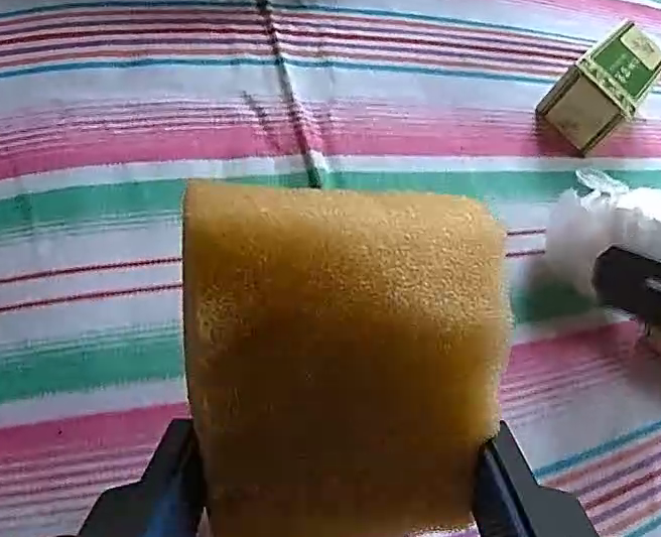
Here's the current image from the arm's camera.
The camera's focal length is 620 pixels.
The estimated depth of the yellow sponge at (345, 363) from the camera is 9.2 cm.
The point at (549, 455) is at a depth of 17.2 cm.
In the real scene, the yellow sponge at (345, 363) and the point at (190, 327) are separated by 2.4 cm, point to point.
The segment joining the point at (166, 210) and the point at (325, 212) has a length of 8.7 cm.
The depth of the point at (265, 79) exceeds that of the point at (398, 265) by 10.8 cm.
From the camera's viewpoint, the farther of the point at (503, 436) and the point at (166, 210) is the point at (166, 210).
